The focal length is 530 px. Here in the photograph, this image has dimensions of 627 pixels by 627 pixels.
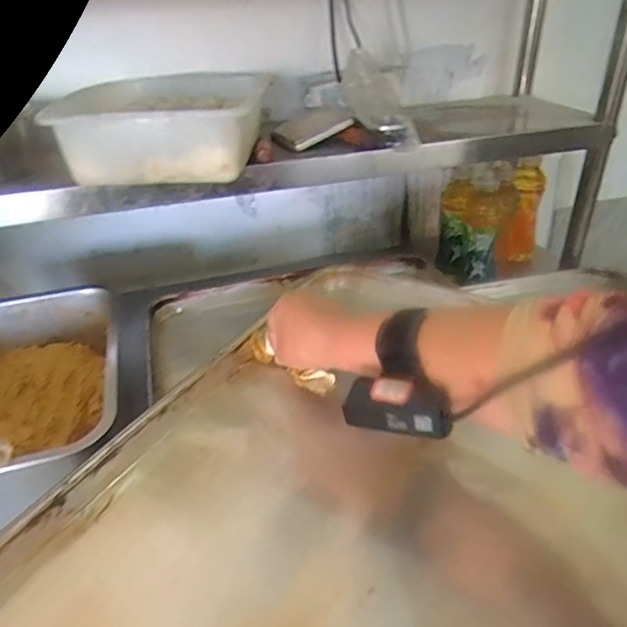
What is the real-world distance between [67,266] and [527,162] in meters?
0.925

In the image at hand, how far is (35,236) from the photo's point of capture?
101.7 cm

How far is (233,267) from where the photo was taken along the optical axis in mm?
1172

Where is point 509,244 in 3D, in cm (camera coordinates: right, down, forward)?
(38.3, -13.4, 103.9)

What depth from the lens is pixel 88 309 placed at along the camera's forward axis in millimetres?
788

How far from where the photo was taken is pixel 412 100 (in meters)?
1.133

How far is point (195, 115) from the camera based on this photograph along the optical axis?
0.625m

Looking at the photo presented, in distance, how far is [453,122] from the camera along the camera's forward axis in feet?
3.300

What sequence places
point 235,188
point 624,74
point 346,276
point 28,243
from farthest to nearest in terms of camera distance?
point 28,243, point 624,74, point 235,188, point 346,276

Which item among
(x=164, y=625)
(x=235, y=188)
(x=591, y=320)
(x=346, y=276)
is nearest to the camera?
(x=591, y=320)

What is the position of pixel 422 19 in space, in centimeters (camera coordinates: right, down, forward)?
(19.5, -52.7, 95.4)

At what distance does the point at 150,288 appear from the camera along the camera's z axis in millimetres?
1171

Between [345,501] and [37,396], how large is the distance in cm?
51.2

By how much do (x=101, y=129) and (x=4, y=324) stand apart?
32.8 centimetres

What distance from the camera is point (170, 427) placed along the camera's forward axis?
460 mm

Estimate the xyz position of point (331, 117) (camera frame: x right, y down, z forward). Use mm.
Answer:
(29, -321, 870)

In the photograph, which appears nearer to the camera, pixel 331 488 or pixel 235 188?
pixel 331 488

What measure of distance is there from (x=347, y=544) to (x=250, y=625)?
84mm

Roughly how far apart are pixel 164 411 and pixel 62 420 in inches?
12.36

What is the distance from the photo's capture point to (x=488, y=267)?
0.987 meters

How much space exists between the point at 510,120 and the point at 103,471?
0.948 meters

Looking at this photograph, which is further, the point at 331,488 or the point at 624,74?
the point at 624,74

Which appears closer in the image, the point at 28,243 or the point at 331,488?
the point at 331,488
